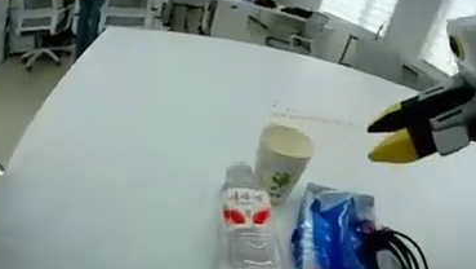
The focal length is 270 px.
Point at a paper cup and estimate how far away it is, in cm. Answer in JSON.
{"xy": [287, 148], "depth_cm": 31.4}
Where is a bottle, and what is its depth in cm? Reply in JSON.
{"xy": [249, 260], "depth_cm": 23.8}
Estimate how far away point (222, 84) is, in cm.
60.6
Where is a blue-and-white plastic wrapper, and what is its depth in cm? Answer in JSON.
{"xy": [336, 219], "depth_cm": 31.2}
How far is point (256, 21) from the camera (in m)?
3.28
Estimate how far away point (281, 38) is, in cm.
340.2
